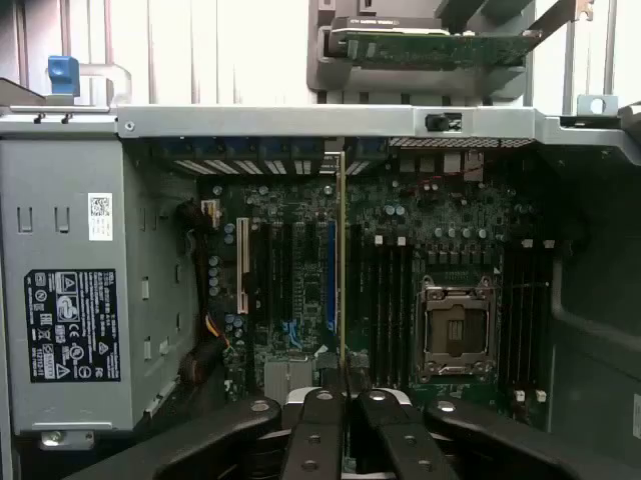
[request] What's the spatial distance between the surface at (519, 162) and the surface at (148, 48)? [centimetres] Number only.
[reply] 35.4
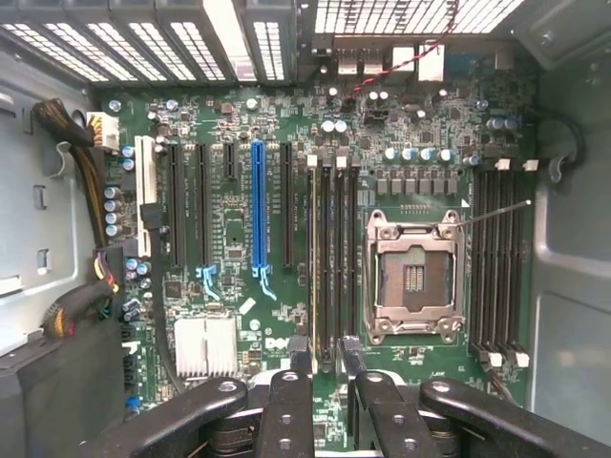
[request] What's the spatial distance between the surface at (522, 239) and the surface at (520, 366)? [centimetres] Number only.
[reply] 9.5
